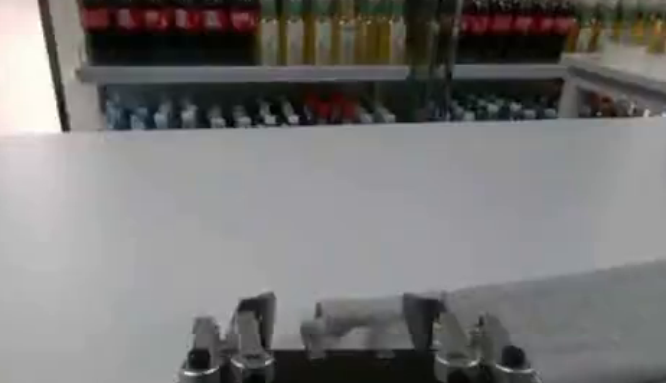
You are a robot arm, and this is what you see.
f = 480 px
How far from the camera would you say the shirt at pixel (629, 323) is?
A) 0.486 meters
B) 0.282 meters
B) 0.282 meters
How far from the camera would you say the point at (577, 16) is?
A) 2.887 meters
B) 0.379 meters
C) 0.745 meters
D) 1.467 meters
D) 1.467 meters
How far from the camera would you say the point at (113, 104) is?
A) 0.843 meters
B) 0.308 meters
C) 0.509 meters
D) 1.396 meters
D) 1.396 meters
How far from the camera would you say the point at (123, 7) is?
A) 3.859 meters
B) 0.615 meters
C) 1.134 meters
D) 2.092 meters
C) 1.134 meters
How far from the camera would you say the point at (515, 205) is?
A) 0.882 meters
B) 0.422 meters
B) 0.422 meters
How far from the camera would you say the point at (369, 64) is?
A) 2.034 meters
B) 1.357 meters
B) 1.357 meters
